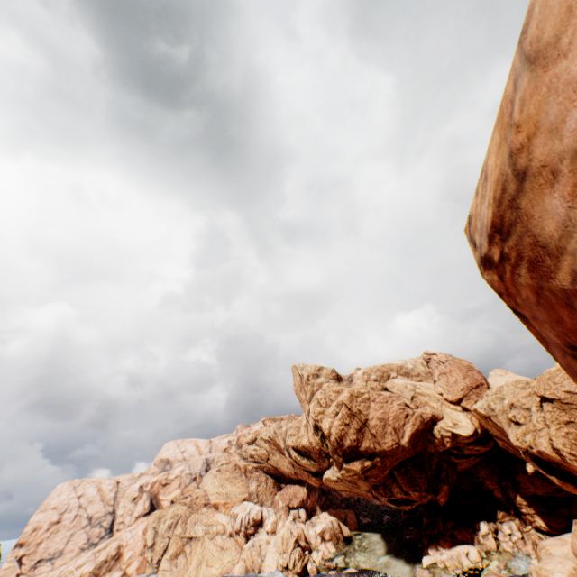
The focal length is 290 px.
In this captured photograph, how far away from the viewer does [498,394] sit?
5000cm

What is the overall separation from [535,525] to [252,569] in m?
63.0

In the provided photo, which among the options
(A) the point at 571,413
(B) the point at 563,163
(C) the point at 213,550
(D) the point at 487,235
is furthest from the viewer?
(C) the point at 213,550

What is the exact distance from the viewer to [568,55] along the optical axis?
82.1 inches

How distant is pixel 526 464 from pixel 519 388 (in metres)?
27.1

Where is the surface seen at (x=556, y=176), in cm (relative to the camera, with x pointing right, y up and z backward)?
(222, 93, -239)

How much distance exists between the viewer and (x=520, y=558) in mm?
52875

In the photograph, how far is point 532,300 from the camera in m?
3.16

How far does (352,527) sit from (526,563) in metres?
40.5

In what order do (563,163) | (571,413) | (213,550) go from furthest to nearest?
1. (213,550)
2. (571,413)
3. (563,163)

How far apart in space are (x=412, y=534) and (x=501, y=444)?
105ft

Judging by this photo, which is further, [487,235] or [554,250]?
[487,235]

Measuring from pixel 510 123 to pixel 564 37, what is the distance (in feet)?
2.87

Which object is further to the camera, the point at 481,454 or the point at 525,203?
the point at 481,454

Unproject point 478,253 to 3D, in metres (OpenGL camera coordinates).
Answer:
(2.78, 0.51, -4.22)

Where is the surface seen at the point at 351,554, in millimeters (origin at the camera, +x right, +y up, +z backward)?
(14769, -62581, -68000)

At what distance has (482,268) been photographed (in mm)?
4008

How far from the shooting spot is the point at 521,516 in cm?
5897

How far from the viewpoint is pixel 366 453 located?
55875 millimetres

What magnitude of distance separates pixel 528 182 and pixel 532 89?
2.54ft

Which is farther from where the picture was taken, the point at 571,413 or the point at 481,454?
the point at 481,454

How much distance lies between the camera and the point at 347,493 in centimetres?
7519

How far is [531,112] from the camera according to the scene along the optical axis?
8.38 feet
